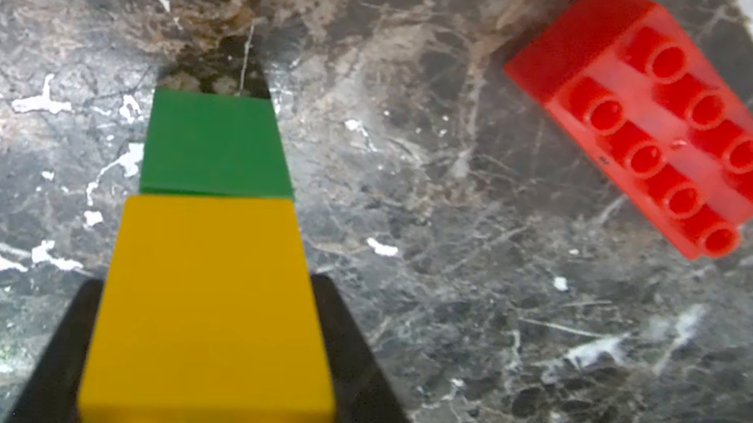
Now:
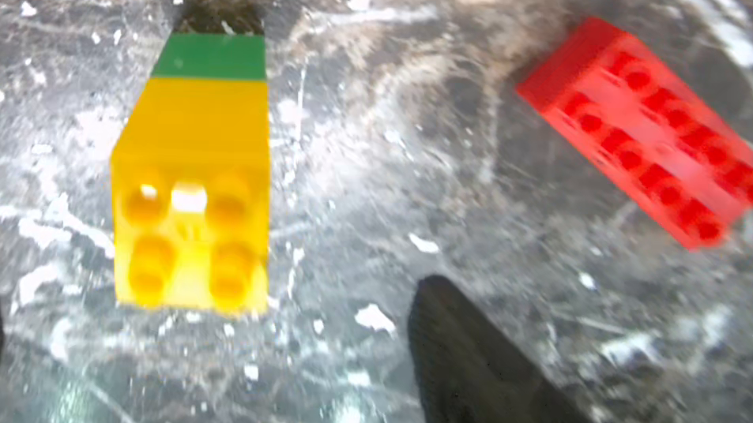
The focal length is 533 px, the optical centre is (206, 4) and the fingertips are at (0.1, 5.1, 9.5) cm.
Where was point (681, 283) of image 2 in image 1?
[659, 283]
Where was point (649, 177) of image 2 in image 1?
[660, 181]
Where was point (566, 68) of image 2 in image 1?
[573, 46]
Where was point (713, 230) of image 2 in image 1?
[724, 240]
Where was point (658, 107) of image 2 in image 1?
[683, 99]
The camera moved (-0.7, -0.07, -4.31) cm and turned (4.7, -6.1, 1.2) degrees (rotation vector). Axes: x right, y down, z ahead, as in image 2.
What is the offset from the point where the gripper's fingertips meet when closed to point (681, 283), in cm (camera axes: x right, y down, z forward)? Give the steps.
In image 1: (659, 283)
Lens distortion: small
Corrected for the turn = (659, 283) rotated by (-4.7, 6.1, -1.2) degrees = (803, 365)
Parallax in x = 803 - 681 = 122 px
Pixels from centre = 803 - 206 = 597 px
Depth = (focal length * move right - pixels from centre * move ahead) / parallax = (533 * (-0.7) - 597 * (-4.31)) / 122 = (-373.1 - (-2573.07)) / 122 = 2199.97 / 122 = 18.0 cm
Right of the camera ≈ 16.1 cm
Down from the camera ≈ 8.8 cm
Offset = (right, down, depth) - fingertips = (16.1, 8.8, 18.0) - (0.1, 5.1, 9.5) = (16.0, 3.7, 8.5) cm
If I closed now, would that point be between the fingertips? no
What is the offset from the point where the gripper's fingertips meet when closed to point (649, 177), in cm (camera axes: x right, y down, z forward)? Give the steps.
In image 1: (660, 181)
Lens distortion: small
Corrected for the turn = (660, 181) rotated by (-4.7, 6.1, -1.2) degrees = (791, 242)
Parallax in x = 791 - 649 = 142 px
Pixels from centre = 791 - 206 = 585 px
Depth = (focal length * move right - pixels from centre * move ahead) / parallax = (533 * (-0.7) - 585 * (-4.31)) / 142 = (-373.1 - (-2521.35)) / 142 = 2148.25 / 142 = 15.1 cm
Right of the camera ≈ 12.6 cm
Down from the camera ≈ 4.6 cm
Offset = (right, down, depth) - fingertips = (12.6, 4.6, 15.1) - (0.1, 5.1, 9.5) = (12.5, -0.5, 5.6) cm
If I closed now, would that point be between the fingertips? no
